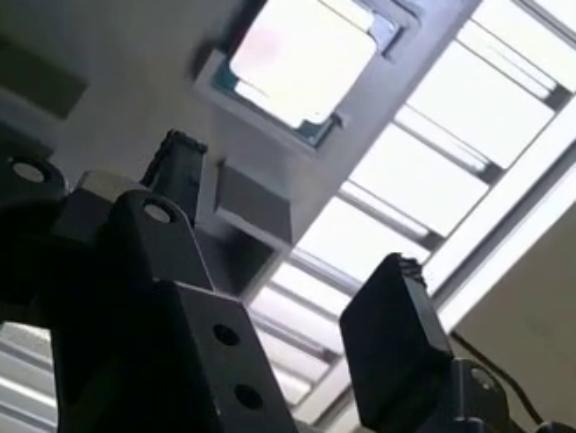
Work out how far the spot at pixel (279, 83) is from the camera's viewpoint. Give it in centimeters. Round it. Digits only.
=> 25
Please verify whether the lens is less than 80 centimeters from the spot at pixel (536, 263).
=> No.
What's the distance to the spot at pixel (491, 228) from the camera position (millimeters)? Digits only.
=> 312
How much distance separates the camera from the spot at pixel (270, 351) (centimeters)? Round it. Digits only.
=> 34
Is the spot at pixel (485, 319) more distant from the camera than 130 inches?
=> No.
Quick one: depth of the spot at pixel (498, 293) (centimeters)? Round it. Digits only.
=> 136
